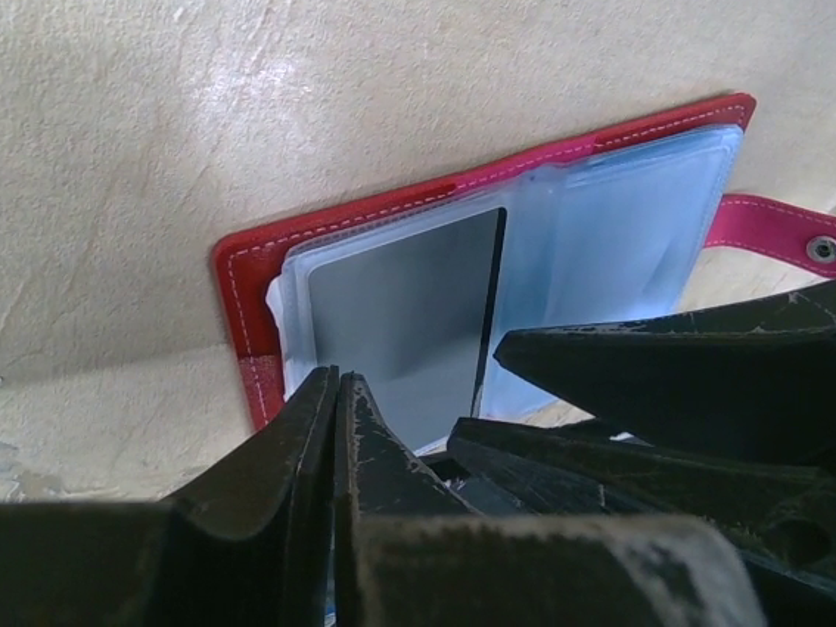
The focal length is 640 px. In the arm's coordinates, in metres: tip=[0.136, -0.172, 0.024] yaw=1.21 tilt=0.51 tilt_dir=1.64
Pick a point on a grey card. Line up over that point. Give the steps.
Grey card: pixel (403, 294)
Where the gripper would land: (316, 348)
Offset right in the image ~ 0.023 m
Offset up in the image ~ 0.009 m
Image right, in the arm's axes = (cos(yaw), sin(yaw)) = (cos(1.21), sin(1.21)) = (0.353, 0.936)
Image up, in the arm's axes = (-sin(yaw), cos(yaw)) = (-0.936, 0.353)
Move = offset right * image right + offset up * image up = 0.023 * (0.353, 0.936) + 0.009 * (-0.936, 0.353) = (0.000, 0.025) m
Goal = tip + move = (0.136, -0.172) + (0.000, 0.025) = (0.136, -0.147) m
Length of the move = sqrt(0.000**2 + 0.025**2) = 0.025 m
Already lined up (within 0.02 m)? 0.025 >= 0.02, so no
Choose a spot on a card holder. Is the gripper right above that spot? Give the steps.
Card holder: pixel (612, 205)
Where the gripper would land: (316, 348)
Offset right in the image ~ 0.087 m
Offset up in the image ~ 0.021 m
Image right, in the arm's axes = (cos(yaw), sin(yaw)) = (cos(1.21), sin(1.21)) = (0.353, 0.936)
Image up, in the arm's axes = (-sin(yaw), cos(yaw)) = (-0.936, 0.353)
Move = offset right * image right + offset up * image up = 0.087 * (0.353, 0.936) + 0.021 * (-0.936, 0.353) = (0.011, 0.089) m
Goal = tip + move = (0.136, -0.172) + (0.011, 0.089) = (0.147, -0.083) m
Length of the move = sqrt(0.011**2 + 0.089**2) = 0.090 m
Lined up (within 0.02 m)? 0.090 >= 0.02, so no
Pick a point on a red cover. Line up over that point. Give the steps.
Red cover: pixel (768, 227)
Where the gripper would land: (316, 348)
Offset right in the image ~ 0.162 m
Offset up in the image ~ -0.004 m
Image right, in the arm's axes = (cos(yaw), sin(yaw)) = (cos(1.21), sin(1.21)) = (0.353, 0.936)
Image up, in the arm's axes = (-sin(yaw), cos(yaw)) = (-0.936, 0.353)
Move = offset right * image right + offset up * image up = 0.162 * (0.353, 0.936) + (-0.004) * (-0.936, 0.353) = (0.061, 0.150) m
Goal = tip + move = (0.136, -0.172) + (0.061, 0.150) = (0.197, -0.022) m
Length of the move = sqrt(0.061**2 + 0.150**2) = 0.162 m
Already lined up (within 0.02 m)? 0.162 >= 0.02, so no
